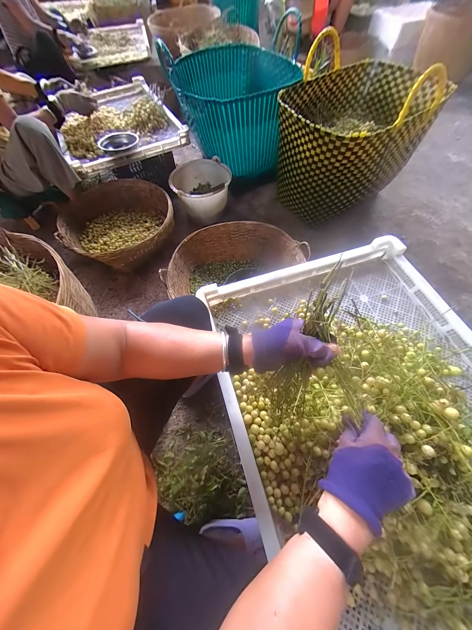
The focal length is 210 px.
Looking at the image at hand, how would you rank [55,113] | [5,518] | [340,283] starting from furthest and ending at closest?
[55,113] → [340,283] → [5,518]

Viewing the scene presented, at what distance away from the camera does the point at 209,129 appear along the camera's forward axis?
98.6 cm

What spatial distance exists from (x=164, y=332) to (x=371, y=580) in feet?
1.700

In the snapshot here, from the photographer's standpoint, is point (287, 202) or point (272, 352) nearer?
point (272, 352)

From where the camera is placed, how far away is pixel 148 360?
0.990ft

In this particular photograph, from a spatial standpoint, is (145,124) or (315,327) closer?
(315,327)

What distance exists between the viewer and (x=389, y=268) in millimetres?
600

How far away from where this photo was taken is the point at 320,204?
0.989 meters

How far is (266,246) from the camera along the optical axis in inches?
37.97

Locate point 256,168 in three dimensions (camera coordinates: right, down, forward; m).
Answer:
(0.106, -0.765, 1.091)

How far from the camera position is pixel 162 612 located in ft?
0.757

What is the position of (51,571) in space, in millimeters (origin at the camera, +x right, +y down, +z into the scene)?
(-127, 176, 143)

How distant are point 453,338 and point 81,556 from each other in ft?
2.398

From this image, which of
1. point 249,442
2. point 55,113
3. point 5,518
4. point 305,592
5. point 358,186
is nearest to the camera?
point 5,518

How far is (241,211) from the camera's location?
1.228 meters

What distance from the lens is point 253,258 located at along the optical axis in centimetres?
100.3

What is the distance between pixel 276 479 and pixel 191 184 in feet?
4.224

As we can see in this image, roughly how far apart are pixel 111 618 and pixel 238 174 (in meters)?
1.366

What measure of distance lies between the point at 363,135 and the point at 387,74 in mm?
605

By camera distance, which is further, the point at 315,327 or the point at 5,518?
the point at 315,327

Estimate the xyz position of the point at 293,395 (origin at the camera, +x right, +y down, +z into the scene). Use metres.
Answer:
(0.120, 0.166, 0.431)

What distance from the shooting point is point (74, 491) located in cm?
17.4

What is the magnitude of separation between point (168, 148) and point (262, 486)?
134.3 centimetres
